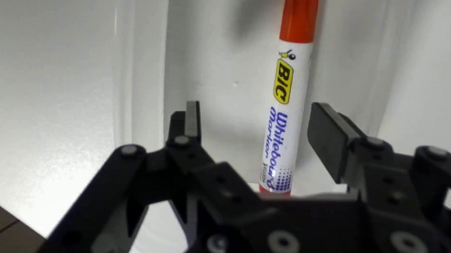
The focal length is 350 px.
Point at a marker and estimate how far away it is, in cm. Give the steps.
Location: (286, 93)
Edge pixels: (271, 75), (307, 80)
Size in pixels = √((307 - 271)² + (80 - 75)²) = 36 px
Physical size ≈ 1.9 cm
Depth = focal length × physical size / size in pixels = 350 × 1.9 / 36 = 18.5 cm
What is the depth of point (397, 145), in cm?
21.2
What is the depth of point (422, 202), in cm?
12.2
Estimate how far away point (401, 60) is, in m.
0.192
